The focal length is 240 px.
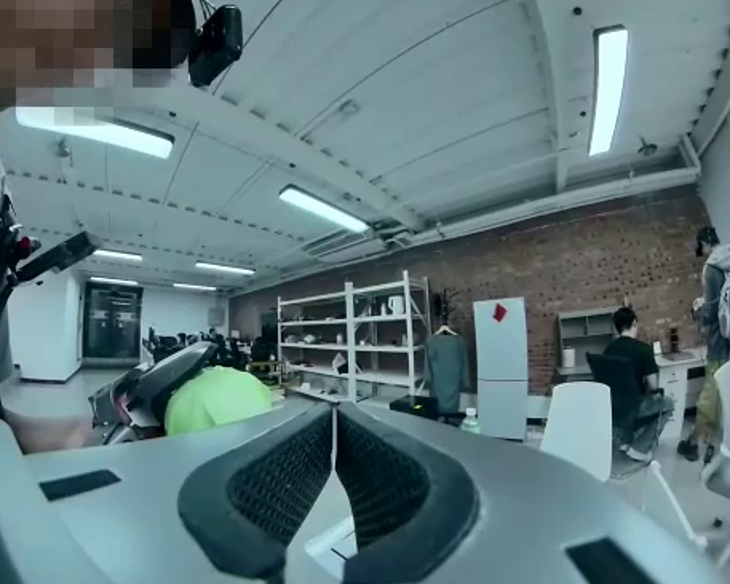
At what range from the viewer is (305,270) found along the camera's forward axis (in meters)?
5.337

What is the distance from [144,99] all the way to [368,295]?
3.675 meters

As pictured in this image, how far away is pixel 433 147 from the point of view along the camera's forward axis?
2060 millimetres

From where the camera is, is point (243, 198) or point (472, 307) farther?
point (472, 307)

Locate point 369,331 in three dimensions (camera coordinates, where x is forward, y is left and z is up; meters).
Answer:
(4.071, -0.087, -0.661)

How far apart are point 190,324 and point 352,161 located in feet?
19.186

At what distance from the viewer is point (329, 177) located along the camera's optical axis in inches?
85.83

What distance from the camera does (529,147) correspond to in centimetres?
199.1

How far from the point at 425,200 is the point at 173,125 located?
9.538 feet

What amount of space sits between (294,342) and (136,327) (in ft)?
14.857

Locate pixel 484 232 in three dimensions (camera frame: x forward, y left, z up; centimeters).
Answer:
(316.4, -165.5, 80.8)

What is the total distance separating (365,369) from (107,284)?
260.91 inches

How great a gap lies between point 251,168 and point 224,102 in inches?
33.41

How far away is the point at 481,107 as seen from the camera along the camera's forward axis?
5.144ft

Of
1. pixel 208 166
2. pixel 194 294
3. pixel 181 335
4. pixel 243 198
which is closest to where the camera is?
pixel 208 166

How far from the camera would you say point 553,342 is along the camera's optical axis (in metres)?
2.534

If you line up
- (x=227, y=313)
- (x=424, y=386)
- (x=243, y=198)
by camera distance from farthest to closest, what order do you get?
1. (x=227, y=313)
2. (x=424, y=386)
3. (x=243, y=198)

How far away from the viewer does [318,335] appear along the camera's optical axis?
15.861ft

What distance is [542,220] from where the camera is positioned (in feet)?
8.844

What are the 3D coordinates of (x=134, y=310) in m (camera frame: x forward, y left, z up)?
(4.626, 5.903, -0.516)

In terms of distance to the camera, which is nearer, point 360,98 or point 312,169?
point 360,98

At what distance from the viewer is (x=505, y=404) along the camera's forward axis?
228.2 centimetres

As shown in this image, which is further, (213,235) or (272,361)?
(272,361)
